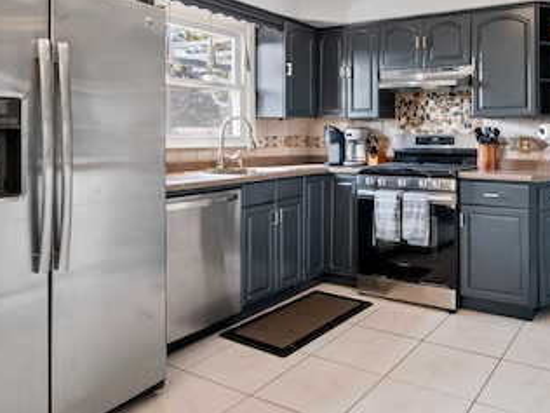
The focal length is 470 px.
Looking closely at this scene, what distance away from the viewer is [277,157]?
4.14m

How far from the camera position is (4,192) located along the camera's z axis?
6.17ft

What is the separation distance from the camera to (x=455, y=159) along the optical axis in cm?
355

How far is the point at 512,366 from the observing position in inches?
90.0

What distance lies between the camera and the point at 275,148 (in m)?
4.13

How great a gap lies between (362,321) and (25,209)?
1939 millimetres

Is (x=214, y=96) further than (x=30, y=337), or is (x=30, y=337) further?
(x=214, y=96)

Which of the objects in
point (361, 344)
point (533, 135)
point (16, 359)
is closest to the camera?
point (16, 359)

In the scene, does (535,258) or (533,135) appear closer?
(535,258)

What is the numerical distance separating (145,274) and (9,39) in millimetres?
1050

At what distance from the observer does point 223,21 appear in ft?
12.0

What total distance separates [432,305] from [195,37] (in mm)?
2554

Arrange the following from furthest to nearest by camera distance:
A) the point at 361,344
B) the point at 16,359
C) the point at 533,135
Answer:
the point at 533,135
the point at 361,344
the point at 16,359

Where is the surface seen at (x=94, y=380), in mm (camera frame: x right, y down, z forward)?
(-664, 659, 2159)

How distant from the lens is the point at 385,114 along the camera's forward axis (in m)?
3.77

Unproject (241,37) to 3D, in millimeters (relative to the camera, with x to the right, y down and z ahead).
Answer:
(-257, -1381, 3829)

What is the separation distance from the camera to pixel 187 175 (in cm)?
323

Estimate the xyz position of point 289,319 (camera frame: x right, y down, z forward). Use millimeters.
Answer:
(126, 690, 3116)

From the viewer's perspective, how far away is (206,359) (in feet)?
8.91

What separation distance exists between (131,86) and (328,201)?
1875 millimetres

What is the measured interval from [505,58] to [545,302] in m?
1.67

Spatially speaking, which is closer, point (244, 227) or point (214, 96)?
point (244, 227)

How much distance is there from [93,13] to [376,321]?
225 centimetres
